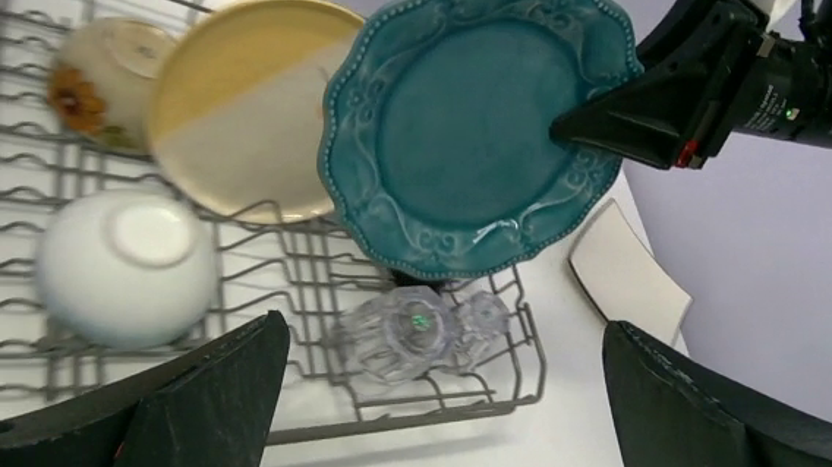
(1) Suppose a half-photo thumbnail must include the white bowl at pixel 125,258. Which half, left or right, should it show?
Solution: Left
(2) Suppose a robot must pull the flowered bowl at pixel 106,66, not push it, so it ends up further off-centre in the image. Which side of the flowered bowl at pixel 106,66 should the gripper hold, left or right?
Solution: Left
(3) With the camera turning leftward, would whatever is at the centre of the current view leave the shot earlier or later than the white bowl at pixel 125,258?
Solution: Earlier
